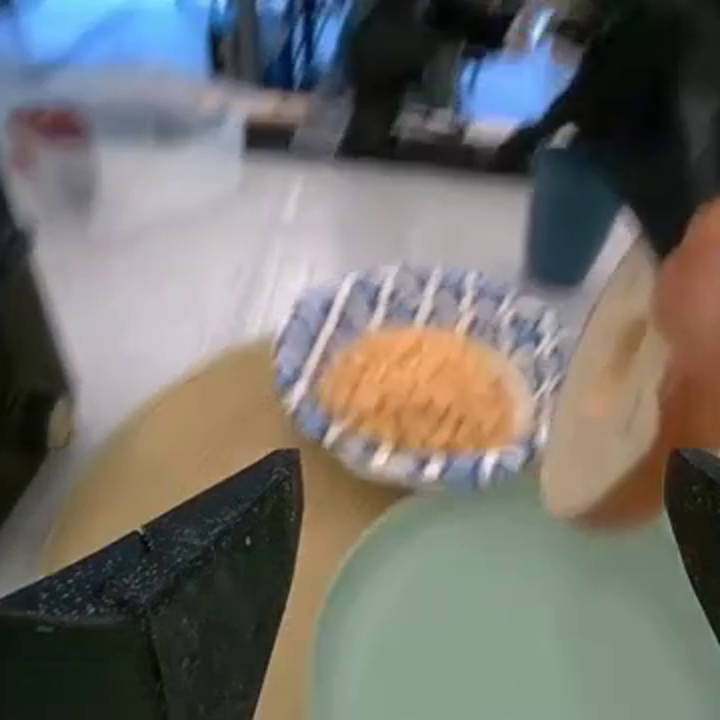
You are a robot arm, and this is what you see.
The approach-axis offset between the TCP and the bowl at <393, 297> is 13.5 inches.
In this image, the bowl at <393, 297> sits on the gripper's left.
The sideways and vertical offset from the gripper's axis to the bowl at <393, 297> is 1.4 inches left and 2.1 inches down.
